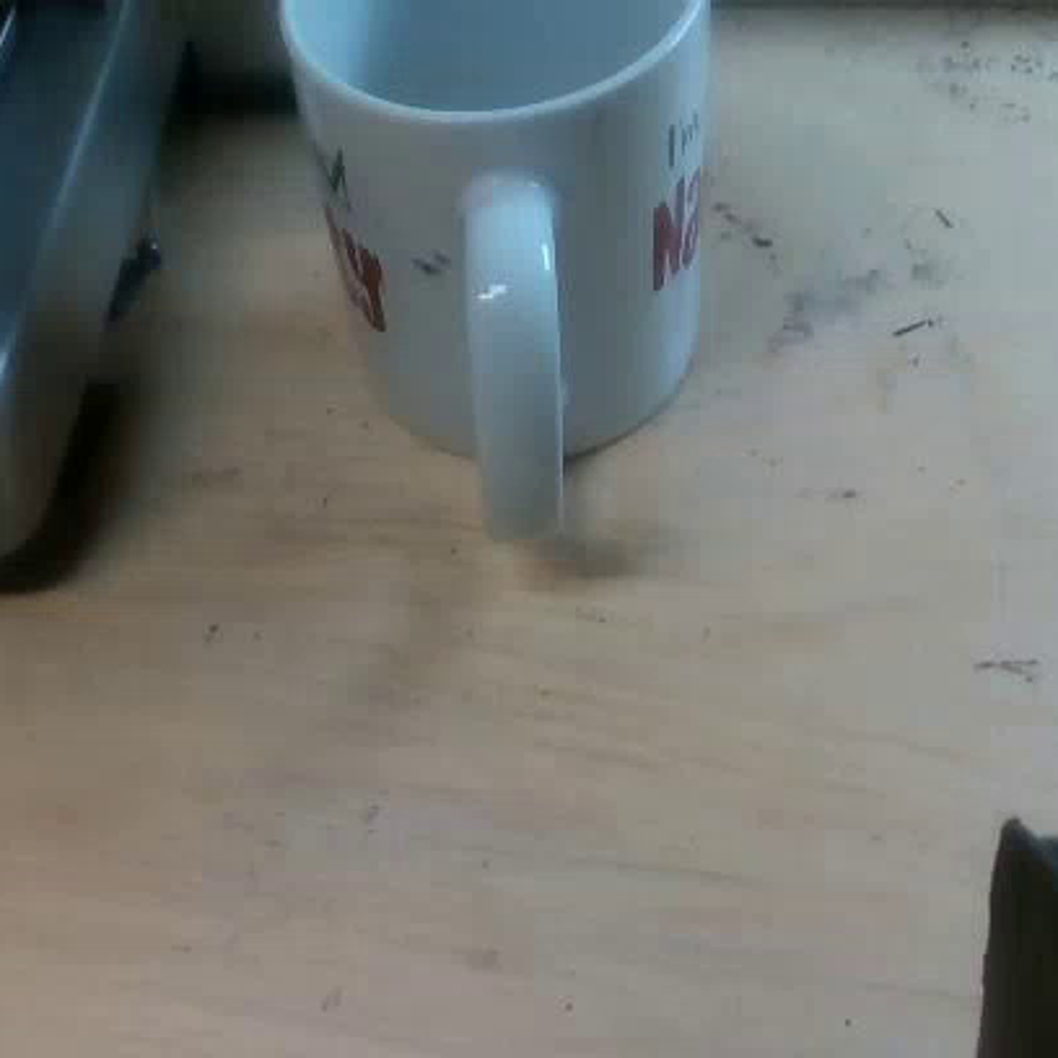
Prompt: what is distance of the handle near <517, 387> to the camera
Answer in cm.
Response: The depth of the handle near <517, 387> is 28.7 cm.

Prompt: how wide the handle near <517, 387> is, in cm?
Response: A gripper closing on the handle near <517, 387> needs an opening of about 1.6 cm.

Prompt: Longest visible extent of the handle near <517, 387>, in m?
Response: Judging from the image, the handle near <517, 387> is about 0.069 m long.

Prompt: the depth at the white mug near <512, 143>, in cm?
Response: The z-distance from the camera to the white mug near <512, 143> is 28.4 cm.

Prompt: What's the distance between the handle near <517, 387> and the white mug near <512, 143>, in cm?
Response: Straight-line distance, the handle near <517, 387> to the white mug near <512, 143>: 4.3 cm.

